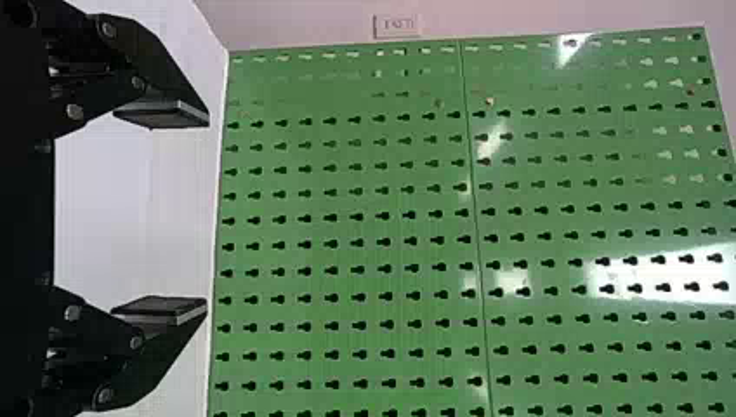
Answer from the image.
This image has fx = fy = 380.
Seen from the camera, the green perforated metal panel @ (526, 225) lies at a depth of 695 mm.
